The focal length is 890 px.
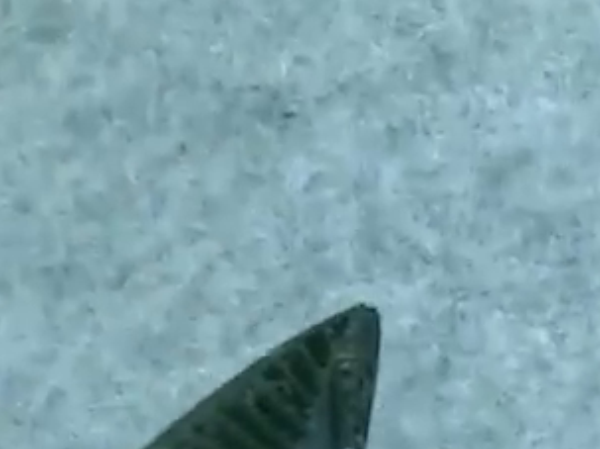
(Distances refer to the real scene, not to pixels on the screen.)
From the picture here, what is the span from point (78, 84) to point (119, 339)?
0.045 metres

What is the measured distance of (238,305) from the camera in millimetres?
163

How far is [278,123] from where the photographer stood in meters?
0.157

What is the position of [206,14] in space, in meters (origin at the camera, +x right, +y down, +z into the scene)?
(-0.016, -0.036, 0.155)

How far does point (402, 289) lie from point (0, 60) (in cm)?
7.9

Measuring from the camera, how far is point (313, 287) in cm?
16.1

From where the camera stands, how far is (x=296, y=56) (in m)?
0.154

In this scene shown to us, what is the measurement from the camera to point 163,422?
169 mm

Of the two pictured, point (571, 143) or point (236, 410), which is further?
point (571, 143)

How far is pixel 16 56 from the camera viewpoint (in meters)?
0.161

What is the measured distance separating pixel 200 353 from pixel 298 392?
57 millimetres

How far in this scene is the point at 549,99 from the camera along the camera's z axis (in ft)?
0.488

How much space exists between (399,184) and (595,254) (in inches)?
1.46

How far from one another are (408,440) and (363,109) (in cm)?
6.0

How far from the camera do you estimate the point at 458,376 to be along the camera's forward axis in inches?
6.30

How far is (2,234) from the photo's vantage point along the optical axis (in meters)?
0.167

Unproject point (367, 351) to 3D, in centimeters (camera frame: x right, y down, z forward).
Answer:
(0.9, 1.7, 12.3)

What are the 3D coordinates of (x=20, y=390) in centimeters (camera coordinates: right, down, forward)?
(-4.8, 2.9, 17.1)

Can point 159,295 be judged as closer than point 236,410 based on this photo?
No

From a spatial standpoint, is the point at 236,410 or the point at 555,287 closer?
the point at 236,410
